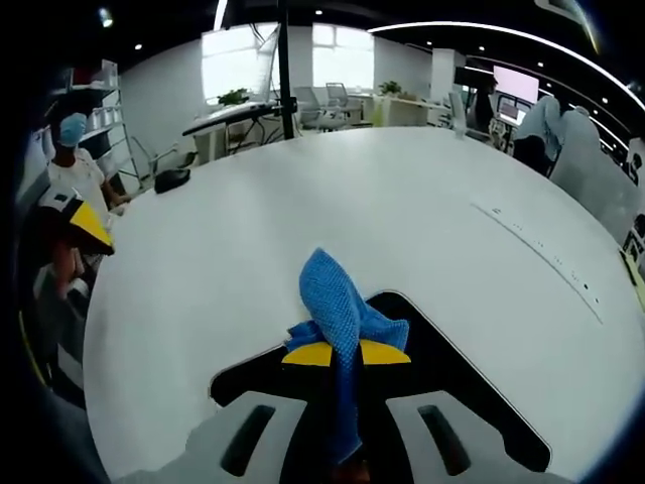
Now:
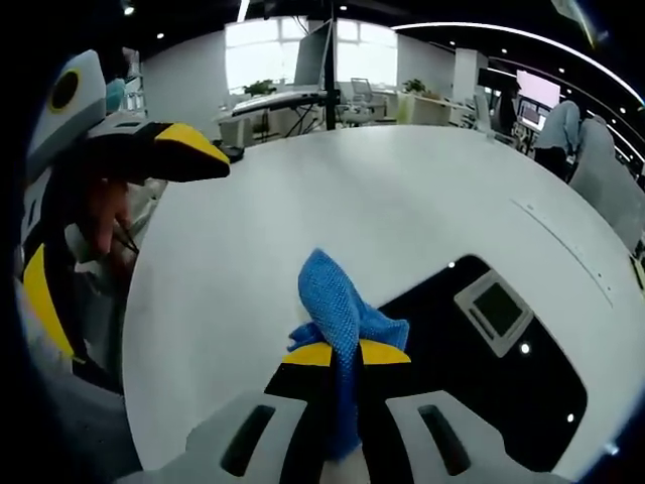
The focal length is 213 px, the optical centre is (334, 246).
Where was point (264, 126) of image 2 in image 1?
[240, 135]
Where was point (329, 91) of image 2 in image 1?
[283, 100]
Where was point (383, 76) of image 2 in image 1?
[359, 79]
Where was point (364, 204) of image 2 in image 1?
[276, 229]
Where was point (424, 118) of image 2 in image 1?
[401, 119]
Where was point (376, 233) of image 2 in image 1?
[277, 266]
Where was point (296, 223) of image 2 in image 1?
[205, 256]
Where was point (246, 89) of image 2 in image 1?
[220, 99]
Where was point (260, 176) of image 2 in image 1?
[194, 202]
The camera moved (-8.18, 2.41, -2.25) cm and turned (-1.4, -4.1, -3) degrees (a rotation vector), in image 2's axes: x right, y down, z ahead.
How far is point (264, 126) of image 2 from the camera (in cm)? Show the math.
Same point in image 1: (240, 135)
Lens distortion: too large to triangulate
Estimated depth ≈ 296.6 cm
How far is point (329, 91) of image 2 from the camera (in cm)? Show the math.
Same point in image 1: (283, 100)
Lens distortion: too large to triangulate
Estimated depth ≈ 60.7 cm
